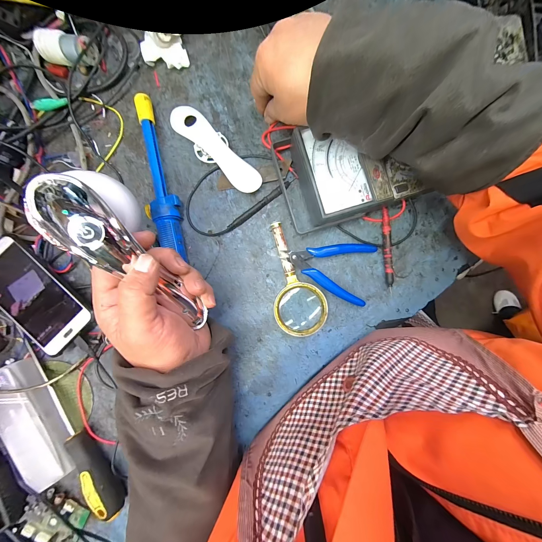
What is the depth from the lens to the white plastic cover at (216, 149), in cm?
31.2
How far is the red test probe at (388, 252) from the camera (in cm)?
30.8
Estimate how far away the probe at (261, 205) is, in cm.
31.2
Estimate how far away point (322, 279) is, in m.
0.30
